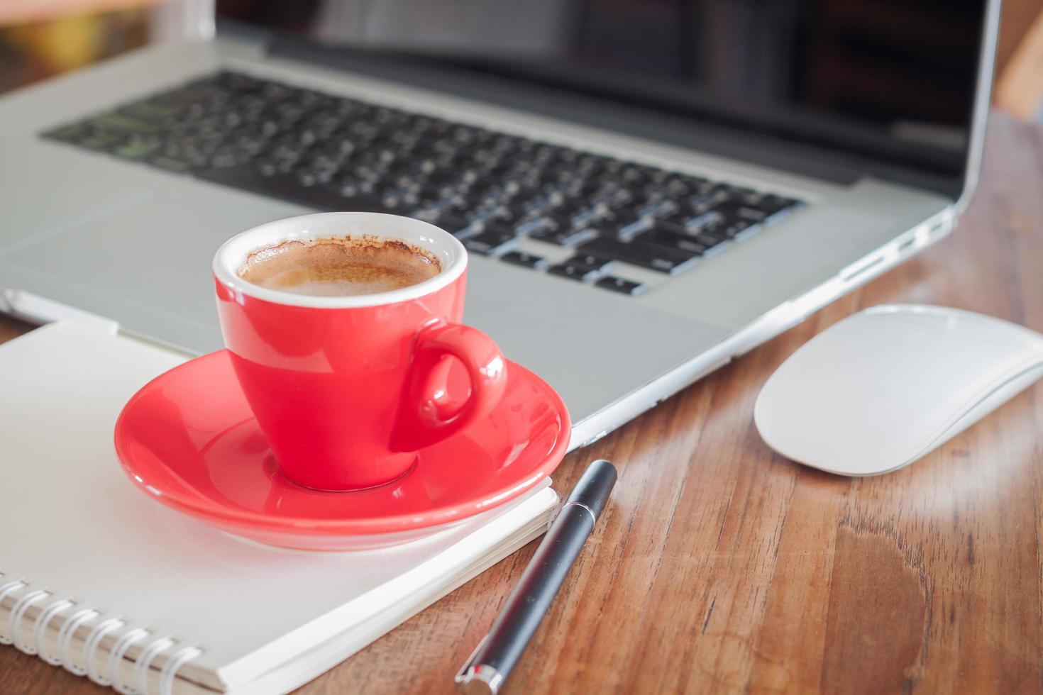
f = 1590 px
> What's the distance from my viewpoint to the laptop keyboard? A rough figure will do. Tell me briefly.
0.59 metres or so.
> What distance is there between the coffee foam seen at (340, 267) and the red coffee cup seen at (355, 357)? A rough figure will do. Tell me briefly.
Around 0.03 metres.
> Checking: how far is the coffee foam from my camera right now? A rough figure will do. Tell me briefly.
About 0.39 metres from the camera.
